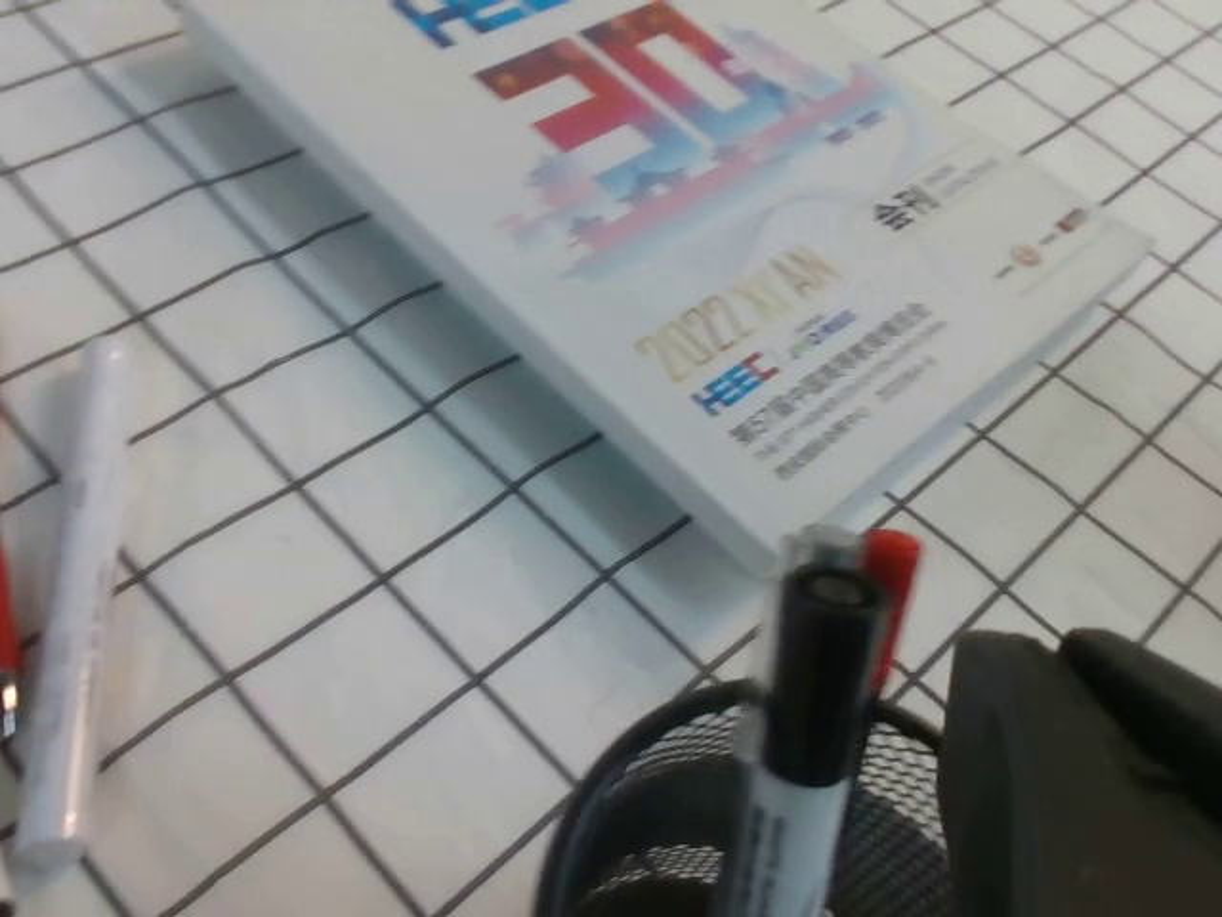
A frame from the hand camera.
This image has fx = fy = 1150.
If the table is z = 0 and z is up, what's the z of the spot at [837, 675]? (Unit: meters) 0.132
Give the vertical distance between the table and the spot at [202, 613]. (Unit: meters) 0.000
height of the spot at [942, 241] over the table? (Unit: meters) 0.029
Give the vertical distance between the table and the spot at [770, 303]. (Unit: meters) 0.029
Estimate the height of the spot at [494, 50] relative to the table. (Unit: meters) 0.030
